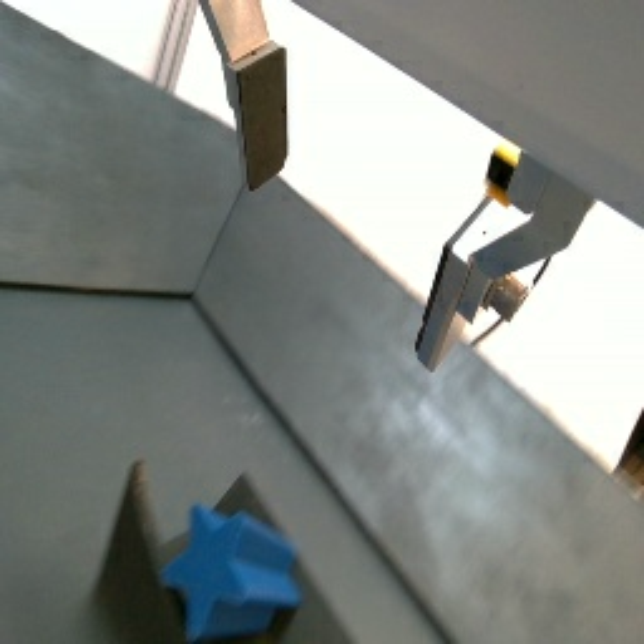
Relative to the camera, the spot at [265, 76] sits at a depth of 5.1 inches.
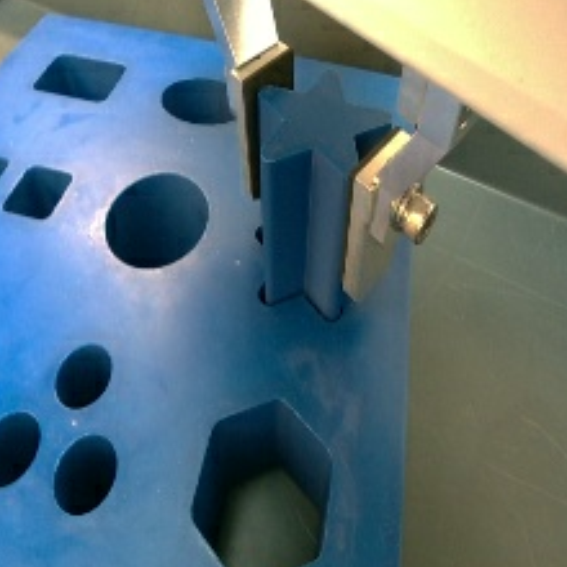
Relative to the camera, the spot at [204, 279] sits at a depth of 6.5 inches.
